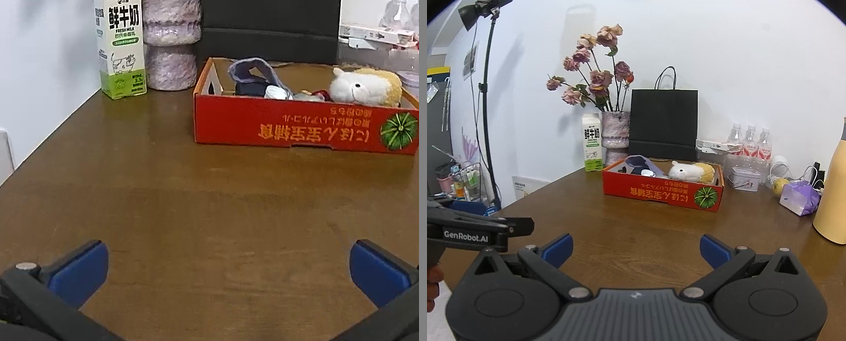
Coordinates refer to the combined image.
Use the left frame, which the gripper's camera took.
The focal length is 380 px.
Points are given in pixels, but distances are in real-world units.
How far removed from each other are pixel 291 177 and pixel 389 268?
344 mm

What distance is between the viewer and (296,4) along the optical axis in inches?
24.82

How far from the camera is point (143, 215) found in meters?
0.383

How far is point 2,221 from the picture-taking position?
14.30 inches

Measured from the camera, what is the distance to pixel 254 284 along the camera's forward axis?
29.9 cm

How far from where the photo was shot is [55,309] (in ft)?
0.244

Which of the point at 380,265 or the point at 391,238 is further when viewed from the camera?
the point at 391,238

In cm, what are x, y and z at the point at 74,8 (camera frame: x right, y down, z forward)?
(-31.5, -36.7, 77.7)

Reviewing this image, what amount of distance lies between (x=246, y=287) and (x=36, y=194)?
0.874 feet

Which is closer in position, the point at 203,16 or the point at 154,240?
the point at 154,240

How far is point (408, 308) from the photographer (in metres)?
0.071

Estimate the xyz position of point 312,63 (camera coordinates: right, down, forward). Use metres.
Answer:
(0.194, -0.201, 0.675)

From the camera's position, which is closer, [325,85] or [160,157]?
[160,157]

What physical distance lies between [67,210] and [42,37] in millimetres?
616

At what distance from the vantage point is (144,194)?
41.6 centimetres

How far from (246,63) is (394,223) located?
315mm

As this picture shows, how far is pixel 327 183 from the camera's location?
1.426ft
